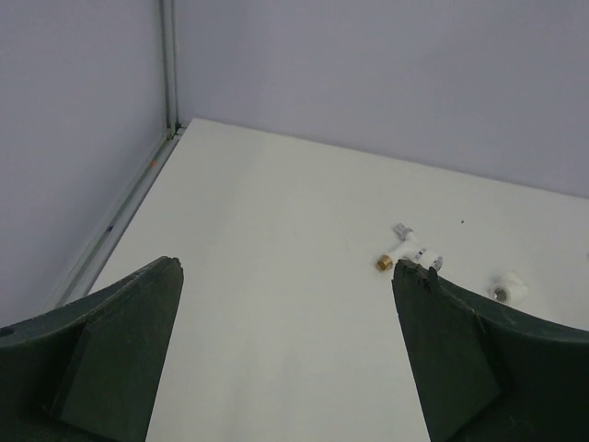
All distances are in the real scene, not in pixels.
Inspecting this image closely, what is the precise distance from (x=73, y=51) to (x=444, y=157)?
0.713 m

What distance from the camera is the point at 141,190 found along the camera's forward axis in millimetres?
643

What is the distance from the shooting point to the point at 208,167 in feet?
2.218

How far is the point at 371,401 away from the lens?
1.384 feet

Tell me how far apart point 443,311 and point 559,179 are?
91.8 cm

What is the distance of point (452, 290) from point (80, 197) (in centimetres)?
54.4

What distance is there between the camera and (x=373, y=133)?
0.784 meters

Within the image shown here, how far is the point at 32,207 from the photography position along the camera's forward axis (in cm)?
41.8

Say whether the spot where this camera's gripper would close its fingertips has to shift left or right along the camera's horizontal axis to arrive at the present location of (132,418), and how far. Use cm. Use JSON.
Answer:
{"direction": "left", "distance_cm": 4.4}

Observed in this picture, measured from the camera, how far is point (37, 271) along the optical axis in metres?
0.448

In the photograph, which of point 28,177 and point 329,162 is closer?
point 28,177

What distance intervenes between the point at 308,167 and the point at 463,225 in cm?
32.0

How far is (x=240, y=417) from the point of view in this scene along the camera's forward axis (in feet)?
1.265

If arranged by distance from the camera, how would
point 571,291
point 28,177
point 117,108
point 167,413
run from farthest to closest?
1. point 571,291
2. point 117,108
3. point 28,177
4. point 167,413

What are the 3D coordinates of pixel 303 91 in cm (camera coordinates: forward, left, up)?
(73.3, -1.6, 26.7)

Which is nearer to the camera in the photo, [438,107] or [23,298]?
[23,298]

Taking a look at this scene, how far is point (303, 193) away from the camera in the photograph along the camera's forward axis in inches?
26.36

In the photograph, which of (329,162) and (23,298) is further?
(329,162)

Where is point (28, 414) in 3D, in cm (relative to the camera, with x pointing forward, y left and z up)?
(6.4, 4.7, -3.4)

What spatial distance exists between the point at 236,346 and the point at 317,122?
51.4cm

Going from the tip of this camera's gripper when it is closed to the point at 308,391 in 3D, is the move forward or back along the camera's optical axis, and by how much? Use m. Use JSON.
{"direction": "forward", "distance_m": 0.267}

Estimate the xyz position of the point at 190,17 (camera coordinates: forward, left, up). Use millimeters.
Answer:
(653, 193, 376)

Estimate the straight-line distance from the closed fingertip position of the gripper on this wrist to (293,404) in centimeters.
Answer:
31.5

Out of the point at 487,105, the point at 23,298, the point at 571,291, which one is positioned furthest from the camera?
the point at 487,105

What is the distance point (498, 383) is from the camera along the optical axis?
0.075 meters

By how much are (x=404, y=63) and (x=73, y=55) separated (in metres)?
0.541

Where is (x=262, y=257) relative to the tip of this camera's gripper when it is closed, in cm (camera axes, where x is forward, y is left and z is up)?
(39.6, 4.6, -3.3)
